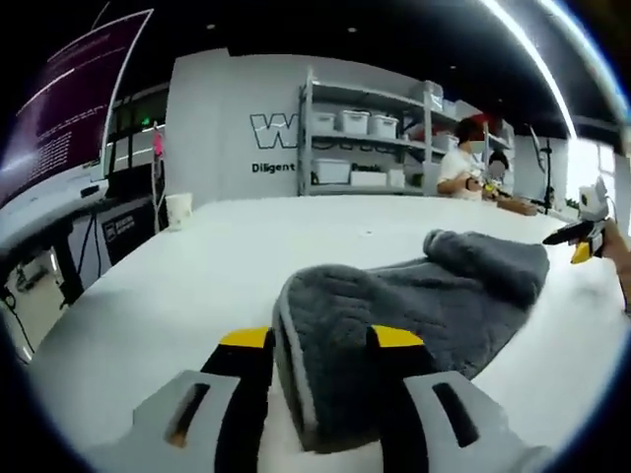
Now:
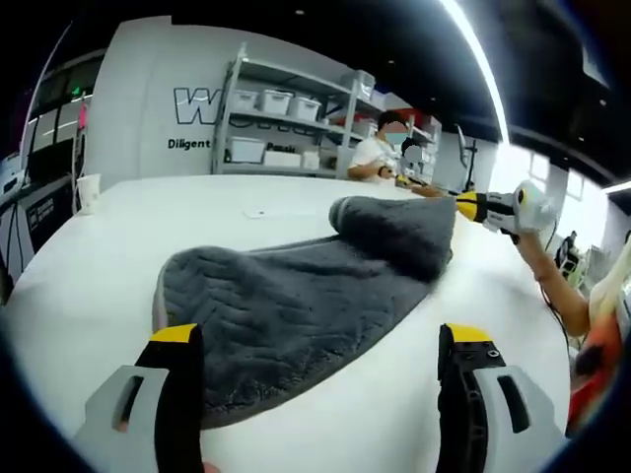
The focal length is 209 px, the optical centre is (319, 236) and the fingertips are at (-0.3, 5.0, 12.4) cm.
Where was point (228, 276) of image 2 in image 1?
[359, 294]
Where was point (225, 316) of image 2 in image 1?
[362, 334]
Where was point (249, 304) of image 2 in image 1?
[386, 322]
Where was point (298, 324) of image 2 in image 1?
[436, 339]
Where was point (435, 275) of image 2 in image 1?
[531, 301]
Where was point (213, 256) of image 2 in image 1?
[341, 274]
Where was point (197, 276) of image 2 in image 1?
[325, 294]
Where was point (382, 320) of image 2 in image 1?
[504, 335]
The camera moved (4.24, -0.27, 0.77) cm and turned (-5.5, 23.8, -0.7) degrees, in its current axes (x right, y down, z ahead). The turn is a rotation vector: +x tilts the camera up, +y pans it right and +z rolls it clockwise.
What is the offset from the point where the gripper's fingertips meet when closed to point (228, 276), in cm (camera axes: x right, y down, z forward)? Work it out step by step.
Match in image 1: (359, 294)
Lens distortion: too large to triangulate
Depth by eye: about 17.8 cm
Right of the camera: about -8.5 cm
Down from the camera: about 3.7 cm
Offset = (right, down, depth) - fingertips = (-8.5, 3.7, 17.8) - (-0.3, 5.0, 12.4) = (-8.2, -1.3, 5.4) cm
Would the fingertips close on that exact spot? no
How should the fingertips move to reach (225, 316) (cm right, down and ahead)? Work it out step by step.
Match in image 1: (362, 334)
Lens distortion: too large to triangulate
Depth by eye: about 13.9 cm
Right of the camera: about -7.2 cm
Down from the camera: about 6.1 cm
Offset = (right, down, depth) - fingertips = (-7.2, 6.1, 13.9) - (-0.3, 5.0, 12.4) = (-6.9, 1.1, 1.5) cm
Would the fingertips close on that exact spot? no
